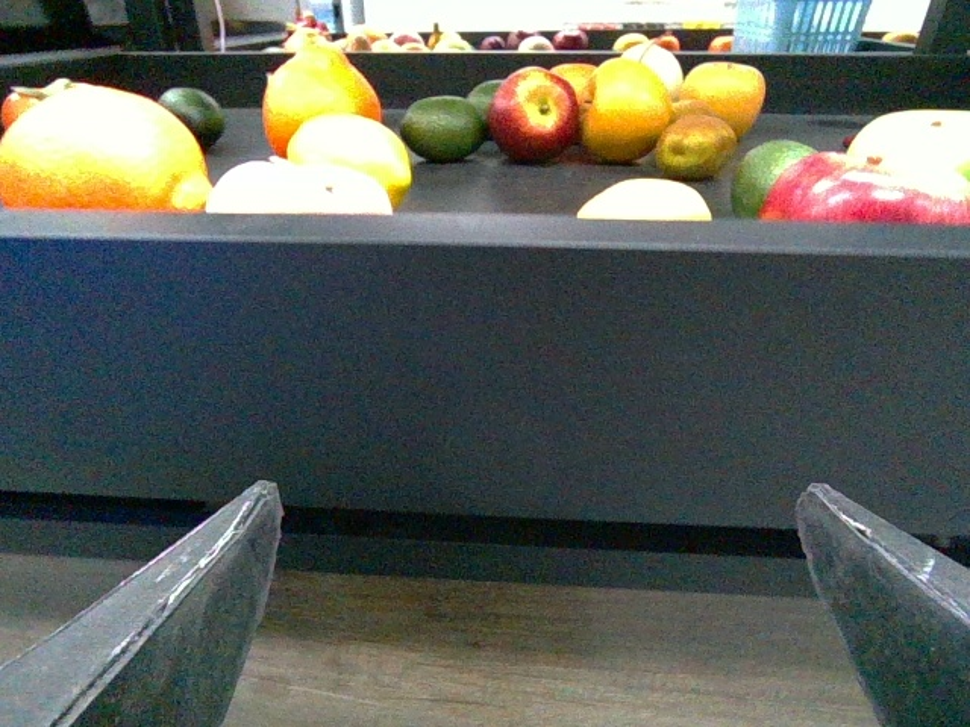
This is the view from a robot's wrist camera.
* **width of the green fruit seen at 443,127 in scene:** 76 mm.
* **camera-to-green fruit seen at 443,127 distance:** 525 mm.
